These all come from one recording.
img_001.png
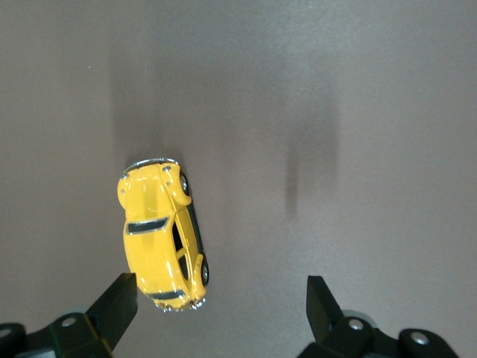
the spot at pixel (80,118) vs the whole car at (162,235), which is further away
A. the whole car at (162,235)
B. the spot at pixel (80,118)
B.
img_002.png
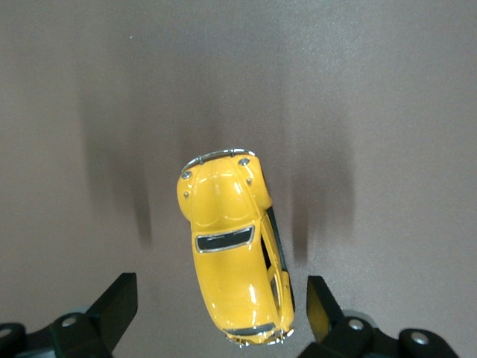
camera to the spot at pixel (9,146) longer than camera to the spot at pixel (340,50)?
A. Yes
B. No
A.
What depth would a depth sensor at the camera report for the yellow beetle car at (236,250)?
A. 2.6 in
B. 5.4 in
B.
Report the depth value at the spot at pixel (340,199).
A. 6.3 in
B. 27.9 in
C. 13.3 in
A.
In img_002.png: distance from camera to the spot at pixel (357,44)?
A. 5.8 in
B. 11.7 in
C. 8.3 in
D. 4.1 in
A.
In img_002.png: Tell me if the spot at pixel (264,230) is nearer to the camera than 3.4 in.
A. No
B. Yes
A.
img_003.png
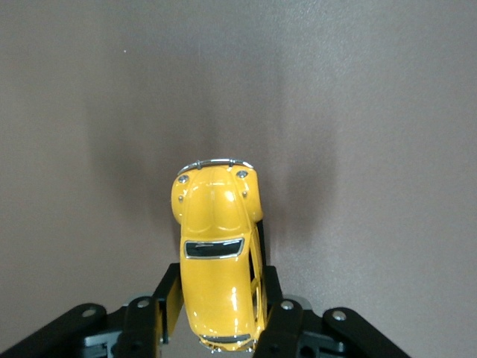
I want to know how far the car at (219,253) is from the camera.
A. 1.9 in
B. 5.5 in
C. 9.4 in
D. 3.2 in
B.
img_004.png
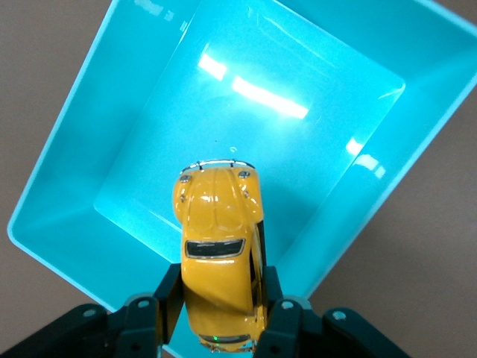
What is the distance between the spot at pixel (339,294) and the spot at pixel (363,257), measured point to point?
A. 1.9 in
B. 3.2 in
A.
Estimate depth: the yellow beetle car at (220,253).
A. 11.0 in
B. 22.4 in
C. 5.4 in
C.
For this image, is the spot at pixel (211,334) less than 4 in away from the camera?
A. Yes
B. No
B.
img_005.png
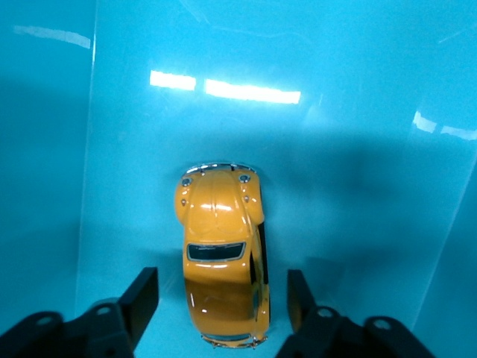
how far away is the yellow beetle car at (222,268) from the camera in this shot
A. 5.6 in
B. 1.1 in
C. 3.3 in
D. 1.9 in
A.
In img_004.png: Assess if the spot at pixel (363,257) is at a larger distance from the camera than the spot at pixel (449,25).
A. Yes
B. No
A.
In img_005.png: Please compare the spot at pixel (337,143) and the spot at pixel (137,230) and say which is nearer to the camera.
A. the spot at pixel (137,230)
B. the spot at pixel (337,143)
B.
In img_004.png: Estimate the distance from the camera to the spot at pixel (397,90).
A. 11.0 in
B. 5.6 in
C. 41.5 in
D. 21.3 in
A.
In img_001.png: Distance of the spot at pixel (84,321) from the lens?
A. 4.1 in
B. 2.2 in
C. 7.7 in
A.
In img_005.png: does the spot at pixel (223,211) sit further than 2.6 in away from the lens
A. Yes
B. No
A.
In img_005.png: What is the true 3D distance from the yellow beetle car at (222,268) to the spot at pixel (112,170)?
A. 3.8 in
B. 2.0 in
A.
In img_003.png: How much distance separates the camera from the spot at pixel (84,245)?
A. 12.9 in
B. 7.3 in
B.
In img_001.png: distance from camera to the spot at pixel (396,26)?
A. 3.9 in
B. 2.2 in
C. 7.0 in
C.
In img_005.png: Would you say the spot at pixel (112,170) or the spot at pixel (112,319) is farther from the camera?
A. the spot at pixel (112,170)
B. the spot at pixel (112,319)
A.
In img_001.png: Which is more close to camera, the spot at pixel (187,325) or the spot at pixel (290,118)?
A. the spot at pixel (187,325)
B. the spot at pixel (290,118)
B.
